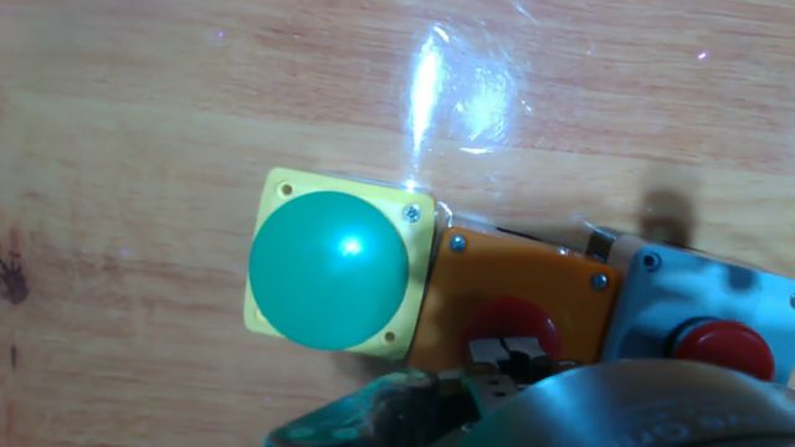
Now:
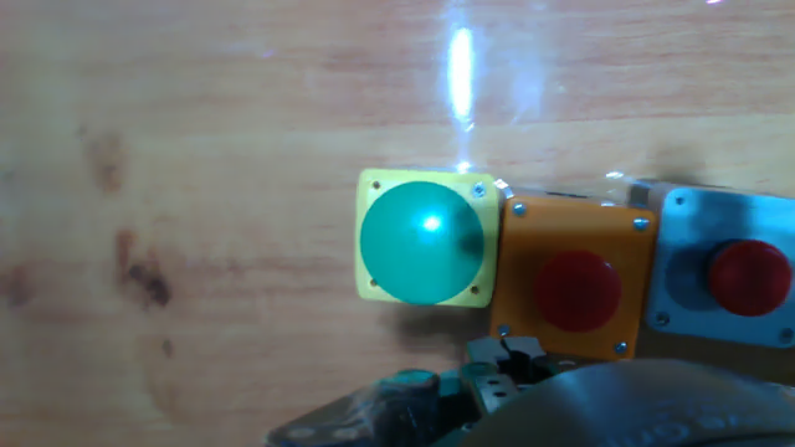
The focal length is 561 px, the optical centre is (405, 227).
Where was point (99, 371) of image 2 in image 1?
out of view
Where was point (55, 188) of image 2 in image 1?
out of view
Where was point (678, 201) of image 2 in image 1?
moved
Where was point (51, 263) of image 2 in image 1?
out of view
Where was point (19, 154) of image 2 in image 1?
out of view
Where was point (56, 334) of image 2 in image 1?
out of view
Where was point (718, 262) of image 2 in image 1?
moved
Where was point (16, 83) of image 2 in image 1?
out of view
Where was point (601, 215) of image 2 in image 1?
moved
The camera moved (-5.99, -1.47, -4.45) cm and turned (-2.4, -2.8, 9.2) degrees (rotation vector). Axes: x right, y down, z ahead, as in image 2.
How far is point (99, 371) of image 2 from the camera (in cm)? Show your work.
In image 1: out of view, so can't triangulate
Depth ≈ 38.3 cm
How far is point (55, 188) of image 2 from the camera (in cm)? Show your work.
In image 1: out of view, so can't triangulate
Depth ≈ 36.6 cm
